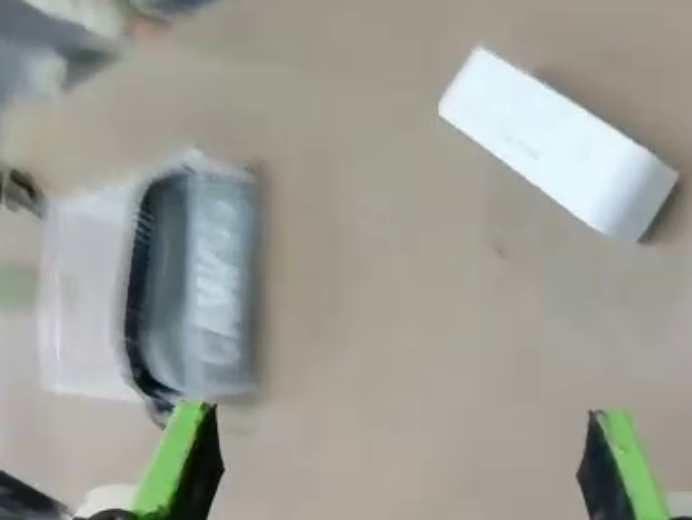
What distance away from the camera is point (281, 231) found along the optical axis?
0.662m

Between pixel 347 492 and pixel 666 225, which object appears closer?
pixel 666 225

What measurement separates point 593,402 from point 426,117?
248 mm

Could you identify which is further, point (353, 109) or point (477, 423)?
point (353, 109)

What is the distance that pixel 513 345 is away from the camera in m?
0.449

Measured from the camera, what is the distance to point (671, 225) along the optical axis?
0.365 metres

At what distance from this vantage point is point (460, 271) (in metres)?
0.488

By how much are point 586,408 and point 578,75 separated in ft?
0.688

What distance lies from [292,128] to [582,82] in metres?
0.317

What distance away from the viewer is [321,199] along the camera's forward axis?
24.36 inches

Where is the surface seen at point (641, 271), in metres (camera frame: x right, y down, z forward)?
(0.171, 0.008, 0.380)

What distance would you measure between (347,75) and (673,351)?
0.370 metres

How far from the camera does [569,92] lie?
0.421 m

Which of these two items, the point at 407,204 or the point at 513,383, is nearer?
the point at 513,383

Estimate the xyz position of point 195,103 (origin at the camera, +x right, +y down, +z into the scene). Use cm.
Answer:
(-18.2, -18.6, 80.8)

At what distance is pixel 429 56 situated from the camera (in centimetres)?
52.1

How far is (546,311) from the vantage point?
43.0 cm
